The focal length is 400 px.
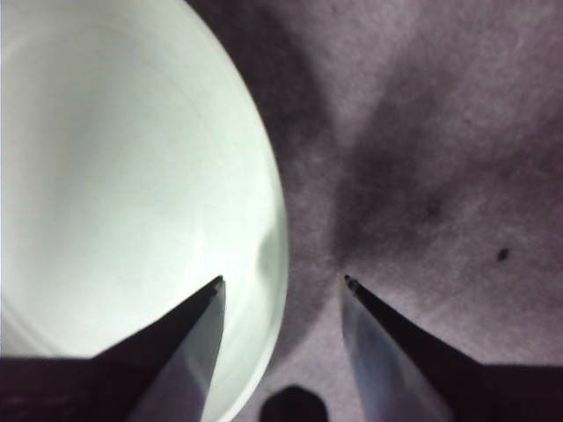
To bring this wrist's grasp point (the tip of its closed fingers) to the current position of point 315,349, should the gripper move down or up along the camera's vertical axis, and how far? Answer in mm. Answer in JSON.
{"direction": "down", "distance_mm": 28}

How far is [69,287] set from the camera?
0.617ft

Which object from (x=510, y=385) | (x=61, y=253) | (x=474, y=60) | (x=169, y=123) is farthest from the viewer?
(x=61, y=253)

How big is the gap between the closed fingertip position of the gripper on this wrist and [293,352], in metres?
0.038

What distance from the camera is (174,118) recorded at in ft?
0.495

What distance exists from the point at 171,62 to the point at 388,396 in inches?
4.88

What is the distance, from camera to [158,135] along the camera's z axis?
156 millimetres

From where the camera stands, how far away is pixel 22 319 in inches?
7.93

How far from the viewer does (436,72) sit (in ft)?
0.397

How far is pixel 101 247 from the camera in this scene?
6.95 inches

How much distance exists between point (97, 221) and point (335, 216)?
106mm

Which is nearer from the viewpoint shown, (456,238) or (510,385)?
(510,385)

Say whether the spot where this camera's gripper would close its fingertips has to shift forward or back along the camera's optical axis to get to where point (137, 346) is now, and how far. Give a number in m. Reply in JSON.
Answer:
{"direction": "back", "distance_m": 0.050}

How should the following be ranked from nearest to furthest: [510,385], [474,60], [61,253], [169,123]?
[510,385] → [474,60] → [169,123] → [61,253]

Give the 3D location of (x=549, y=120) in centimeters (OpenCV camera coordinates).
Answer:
(7.5, -2.5, 11.4)

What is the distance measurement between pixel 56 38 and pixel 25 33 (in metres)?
0.014

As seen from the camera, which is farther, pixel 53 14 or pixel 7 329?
pixel 7 329

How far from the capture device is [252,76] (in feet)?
0.459

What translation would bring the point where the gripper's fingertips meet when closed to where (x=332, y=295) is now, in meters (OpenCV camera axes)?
(0.017, 0.006, 0.012)

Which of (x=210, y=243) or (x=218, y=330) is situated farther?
(x=210, y=243)

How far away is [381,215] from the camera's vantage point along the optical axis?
13.5 cm

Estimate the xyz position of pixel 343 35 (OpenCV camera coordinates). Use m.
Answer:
(0.018, -0.056, 0.127)

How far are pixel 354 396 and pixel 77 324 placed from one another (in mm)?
133

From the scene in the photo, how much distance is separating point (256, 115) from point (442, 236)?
7.1 cm

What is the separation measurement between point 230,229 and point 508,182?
3.73 inches

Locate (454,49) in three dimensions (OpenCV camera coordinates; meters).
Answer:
(0.049, -0.048, 0.118)

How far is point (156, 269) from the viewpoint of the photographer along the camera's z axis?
6.65 inches
